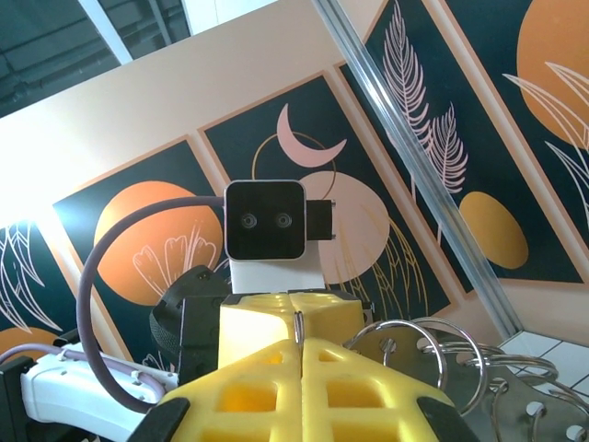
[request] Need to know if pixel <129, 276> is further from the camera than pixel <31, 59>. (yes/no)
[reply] no
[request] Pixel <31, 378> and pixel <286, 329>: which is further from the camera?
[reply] Pixel <31, 378>, by depth.
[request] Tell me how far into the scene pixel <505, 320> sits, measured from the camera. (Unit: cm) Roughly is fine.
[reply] Maybe 82 centimeters.
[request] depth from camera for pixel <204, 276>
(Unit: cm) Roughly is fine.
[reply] The depth is 26 centimeters.
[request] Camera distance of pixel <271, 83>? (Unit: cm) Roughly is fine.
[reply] I'd estimate 83 centimeters.
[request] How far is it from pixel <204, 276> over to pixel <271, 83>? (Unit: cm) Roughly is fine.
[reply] About 67 centimeters apart.
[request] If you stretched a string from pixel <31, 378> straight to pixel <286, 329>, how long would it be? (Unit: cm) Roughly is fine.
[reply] 35 centimeters or so.
